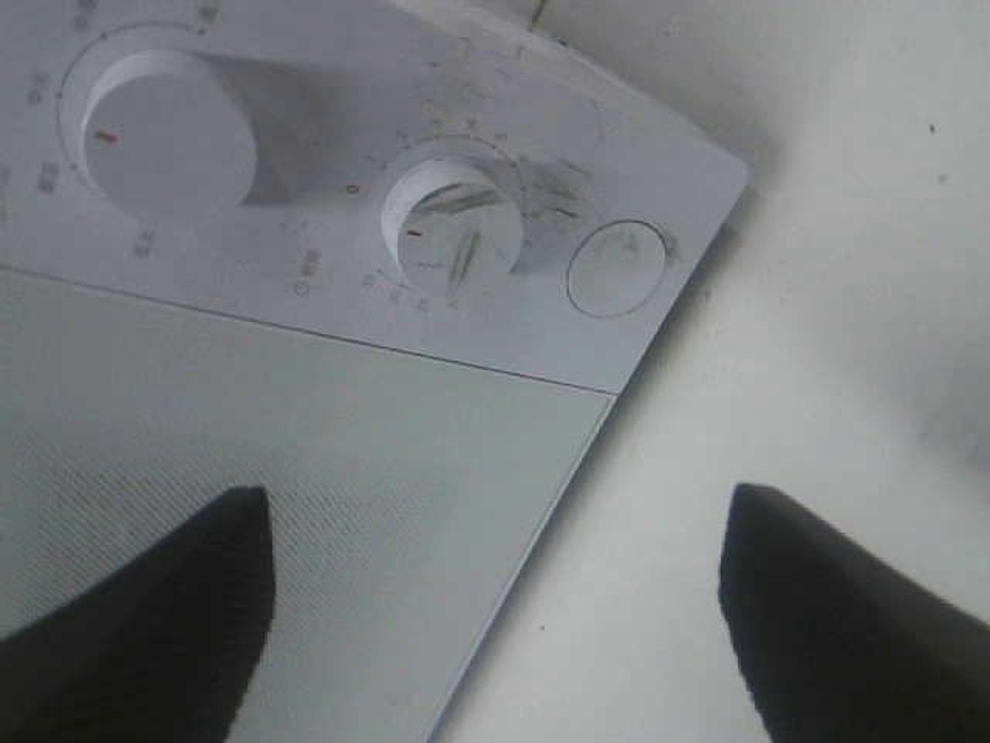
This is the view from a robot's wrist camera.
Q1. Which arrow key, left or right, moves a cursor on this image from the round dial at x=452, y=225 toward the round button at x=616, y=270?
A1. right

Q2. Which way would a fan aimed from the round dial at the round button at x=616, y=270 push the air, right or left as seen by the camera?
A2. right

